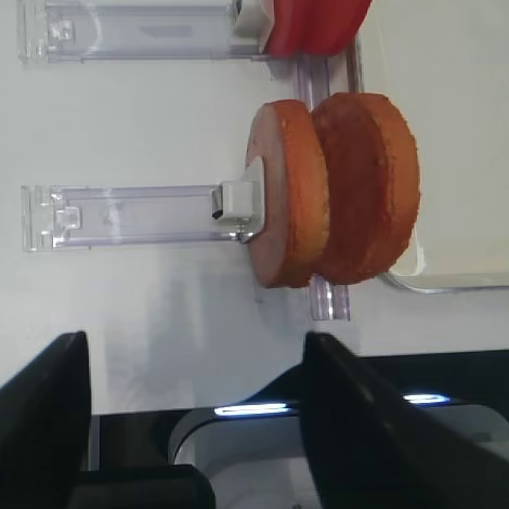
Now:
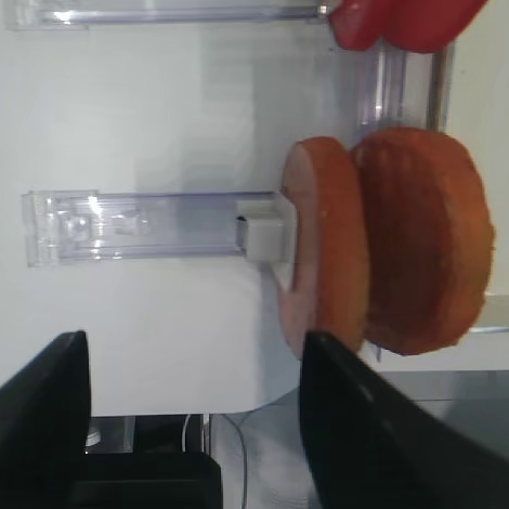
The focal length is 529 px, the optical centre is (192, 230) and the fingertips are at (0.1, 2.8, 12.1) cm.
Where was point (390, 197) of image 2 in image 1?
[338, 146]
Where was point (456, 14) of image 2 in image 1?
[354, 9]
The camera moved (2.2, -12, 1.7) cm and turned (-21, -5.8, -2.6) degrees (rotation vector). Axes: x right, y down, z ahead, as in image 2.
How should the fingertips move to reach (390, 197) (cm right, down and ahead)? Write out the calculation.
Match in image 1: (338, 146)
Lens distortion: small
With the camera's turn undone = (338, 146) rotated by (21, 5.8, 2.6) degrees = (433, -74)
Shift in y = -74 - 197 = -271 px
Pixels from centre = -74 - 230 = -304 px
Depth = (focal length × move down - pixels from centre × move ahead) / shift = (529 × (-12) - (-304) × 1.7) / (-271) = (-6348 - (-516.8)) / (-271) = -5831.2 / (-271) = 21.5 cm
Right of the camera = (x - centre x) × depth / focal length = (390 - 192) × 21.5 / 529 = 8.0 cm
Down from the camera = (y - centre y) × depth / focal length = (197 - 230) × 21.5 / 529 = -1.3 cm
From the fingertips = (right, down, depth) - fingertips = (8.0, -1.3, 21.5) - (0.1, 2.8, 12.1) = (7.9, -4.1, 9.4) cm
Would the fingertips close on that exact spot? no
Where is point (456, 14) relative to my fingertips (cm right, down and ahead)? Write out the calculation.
Match in image 1: (354, 9)
Lens distortion: small
With the camera's turn undone = (354, 9) rotated by (21, 5.8, 2.6) degrees = (490, -282)
Shift in y = -282 - 14 = -296 px
Pixels from centre = -282 - 230 = -512 px
Depth = (focal length × move down - pixels from centre × move ahead) / shift = (529 × (-12) - (-512) × 1.7) / (-296) = (-6348 - (-870.4)) / (-296) = -5477.6 / (-296) = 18.5 cm
Right of the camera = (x - centre x) × depth / focal length = (456 - 192) × 18.5 / 529 = 9.2 cm
Down from the camera = (y - centre y) × depth / focal length = (14 - 230) × 18.5 / 529 = -7.6 cm
From the fingertips = (right, down, depth) - fingertips = (9.2, -7.6, 18.5) - (0.1, 2.8, 12.1) = (9.1, -10.4, 6.4) cm
Would the fingertips close on that exact spot? no
